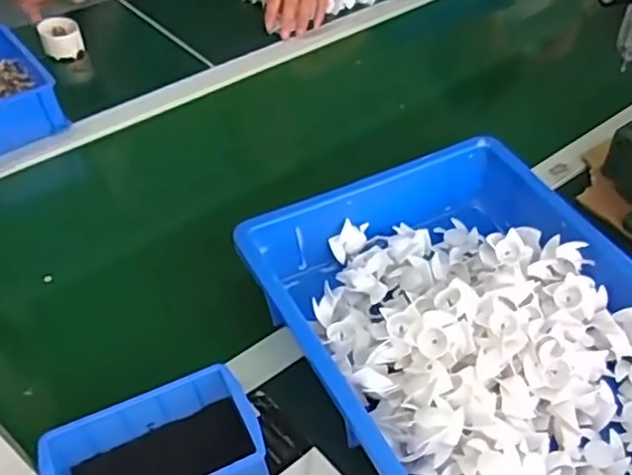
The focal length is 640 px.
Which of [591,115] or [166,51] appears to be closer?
[166,51]

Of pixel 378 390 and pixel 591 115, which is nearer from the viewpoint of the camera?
pixel 378 390

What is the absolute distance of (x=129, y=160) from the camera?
1.089 meters

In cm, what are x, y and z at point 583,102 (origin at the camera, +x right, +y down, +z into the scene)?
(58.6, -29.3, 137.1)

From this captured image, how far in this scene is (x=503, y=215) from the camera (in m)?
0.678

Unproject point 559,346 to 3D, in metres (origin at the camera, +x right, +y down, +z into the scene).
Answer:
(0.197, 0.088, 0.494)

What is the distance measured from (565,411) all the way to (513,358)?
59 mm

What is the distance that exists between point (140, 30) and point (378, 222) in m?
0.622

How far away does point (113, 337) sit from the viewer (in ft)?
3.548

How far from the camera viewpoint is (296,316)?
1.725 ft

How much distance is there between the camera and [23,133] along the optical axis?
33.66 inches

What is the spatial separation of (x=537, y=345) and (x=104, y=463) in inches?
13.89

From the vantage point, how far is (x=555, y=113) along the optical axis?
144.4cm

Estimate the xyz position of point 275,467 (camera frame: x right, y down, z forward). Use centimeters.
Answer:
(-3.2, 18.4, 50.8)

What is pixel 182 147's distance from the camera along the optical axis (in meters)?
1.137

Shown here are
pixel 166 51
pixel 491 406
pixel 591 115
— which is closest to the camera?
pixel 491 406

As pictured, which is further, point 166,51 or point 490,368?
point 166,51

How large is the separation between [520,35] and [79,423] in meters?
1.235

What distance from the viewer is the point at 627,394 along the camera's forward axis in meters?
0.508

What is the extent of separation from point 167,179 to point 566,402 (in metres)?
0.820

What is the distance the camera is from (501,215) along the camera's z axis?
0.679m

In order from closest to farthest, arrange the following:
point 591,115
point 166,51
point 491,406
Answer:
point 491,406, point 166,51, point 591,115

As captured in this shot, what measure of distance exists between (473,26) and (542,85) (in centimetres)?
20.5
